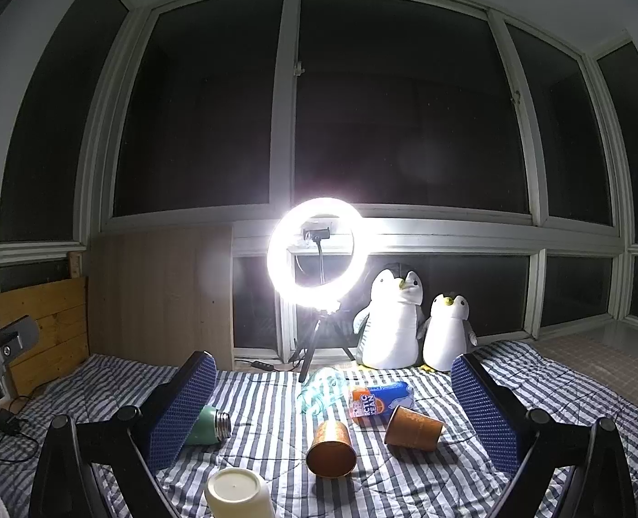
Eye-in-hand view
Where in the image can you see a cream cup?
=> (240, 506)
The spot at (245, 259) — depth, in m?
=> 0.832
Say the depth of the spot at (480, 90). (Unit: m)
=> 0.803
Give the pixel coordinates of the striped blanket.
=> (376, 504)
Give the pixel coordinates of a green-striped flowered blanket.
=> not visible
